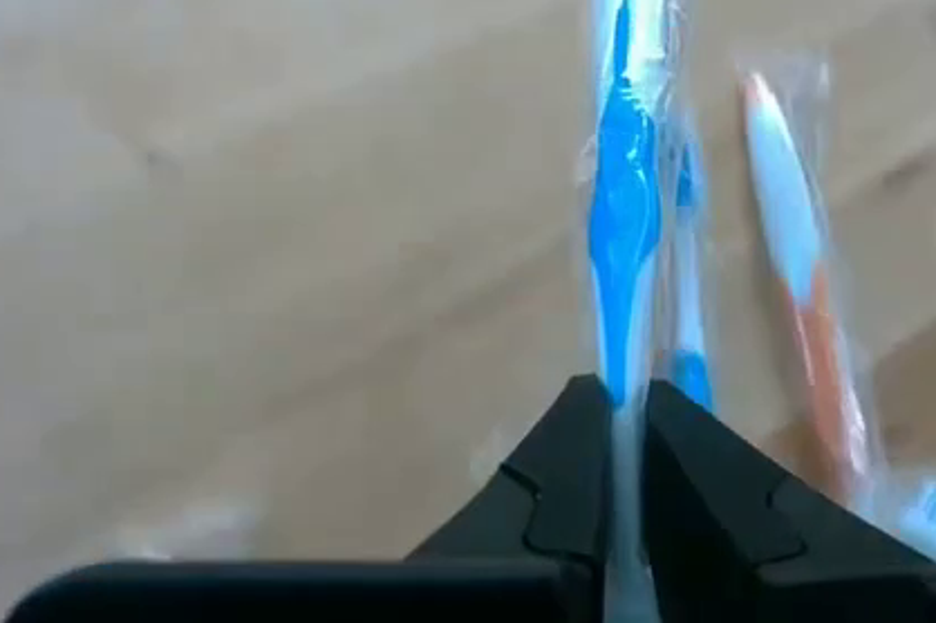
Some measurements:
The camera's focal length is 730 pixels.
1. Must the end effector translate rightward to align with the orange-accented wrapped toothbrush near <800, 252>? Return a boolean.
true
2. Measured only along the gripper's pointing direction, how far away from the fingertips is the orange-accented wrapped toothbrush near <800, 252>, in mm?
Along the gripper's pointing direction, the orange-accented wrapped toothbrush near <800, 252> lies ahead of the fingertips by 98 mm.
